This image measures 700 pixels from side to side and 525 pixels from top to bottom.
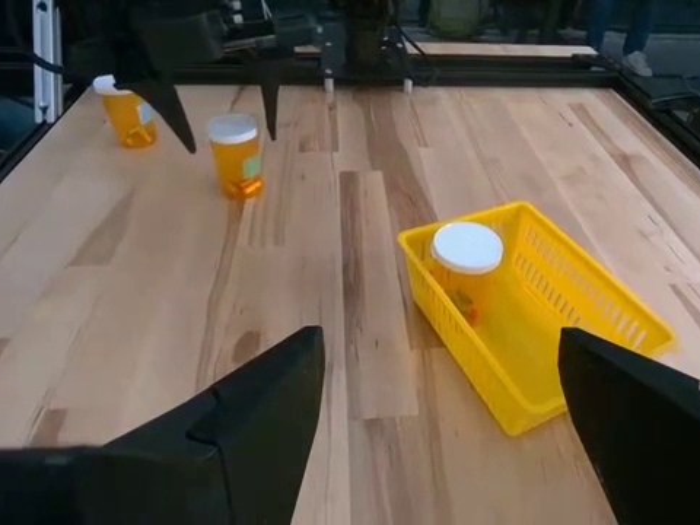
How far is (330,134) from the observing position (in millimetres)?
554

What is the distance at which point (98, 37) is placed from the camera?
0.363 meters

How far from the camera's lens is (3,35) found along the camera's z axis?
68.4 centimetres

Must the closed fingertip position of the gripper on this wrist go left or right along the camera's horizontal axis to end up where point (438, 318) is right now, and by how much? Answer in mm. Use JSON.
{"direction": "right", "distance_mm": 36}

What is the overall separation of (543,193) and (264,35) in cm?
29.5

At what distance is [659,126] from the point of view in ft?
1.848

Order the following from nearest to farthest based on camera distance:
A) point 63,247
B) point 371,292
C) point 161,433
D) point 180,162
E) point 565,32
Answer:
1. point 161,433
2. point 371,292
3. point 63,247
4. point 180,162
5. point 565,32

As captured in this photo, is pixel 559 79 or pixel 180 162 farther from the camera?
pixel 559 79

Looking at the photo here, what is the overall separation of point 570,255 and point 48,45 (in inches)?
24.09

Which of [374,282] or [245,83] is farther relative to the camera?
[245,83]

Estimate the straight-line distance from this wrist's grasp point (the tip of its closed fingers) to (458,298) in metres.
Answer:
0.205

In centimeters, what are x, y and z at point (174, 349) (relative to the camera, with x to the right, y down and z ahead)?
(-11.6, 5.8, 32.9)

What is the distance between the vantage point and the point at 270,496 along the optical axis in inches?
3.02

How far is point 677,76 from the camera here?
285.7 cm

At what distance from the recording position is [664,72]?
9.563ft

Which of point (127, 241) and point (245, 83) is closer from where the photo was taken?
point (127, 241)

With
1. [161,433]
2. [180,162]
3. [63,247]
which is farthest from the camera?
[180,162]

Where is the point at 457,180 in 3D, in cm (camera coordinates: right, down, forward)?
(11.2, -8.5, 48.1)

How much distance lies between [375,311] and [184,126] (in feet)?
0.749

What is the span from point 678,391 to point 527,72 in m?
0.703

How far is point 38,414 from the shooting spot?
11.65 inches

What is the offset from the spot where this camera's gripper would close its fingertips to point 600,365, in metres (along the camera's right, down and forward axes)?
(0.023, 0.000, -0.025)

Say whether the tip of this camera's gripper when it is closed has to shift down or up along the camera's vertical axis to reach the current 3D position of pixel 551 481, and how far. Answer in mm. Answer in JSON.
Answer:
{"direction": "down", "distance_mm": 104}

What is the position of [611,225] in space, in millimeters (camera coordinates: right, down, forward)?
(247, -35, 421)

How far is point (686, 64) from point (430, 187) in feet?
11.448

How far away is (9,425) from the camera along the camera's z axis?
29.2cm

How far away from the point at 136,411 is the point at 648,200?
481 millimetres
